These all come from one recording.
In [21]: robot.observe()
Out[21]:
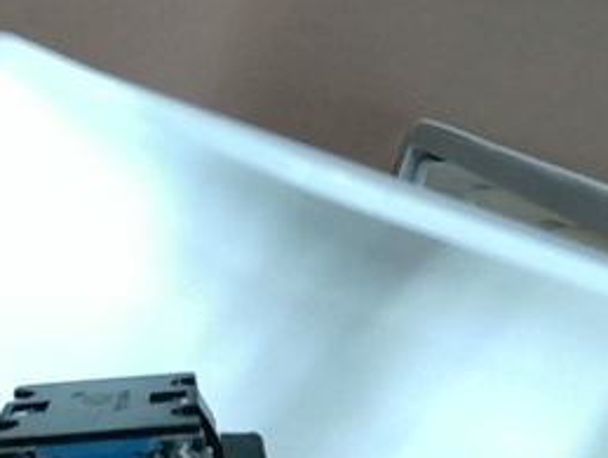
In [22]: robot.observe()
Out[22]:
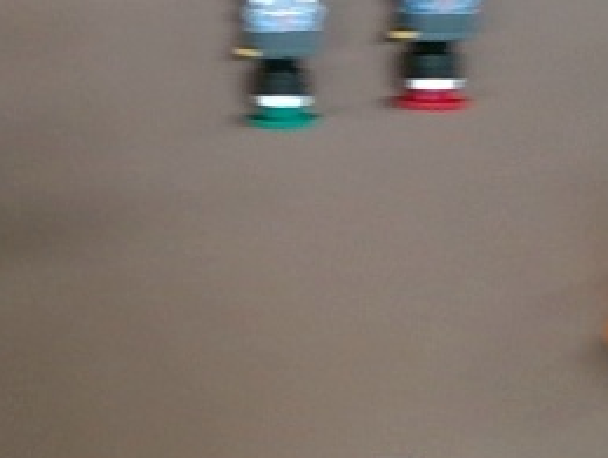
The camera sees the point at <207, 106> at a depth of 0.509 m.
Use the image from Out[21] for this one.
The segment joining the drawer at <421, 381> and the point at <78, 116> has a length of 0.104 m.
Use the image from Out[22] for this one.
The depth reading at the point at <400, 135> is 0.534 m.
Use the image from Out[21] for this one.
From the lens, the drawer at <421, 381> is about 0.230 m away.
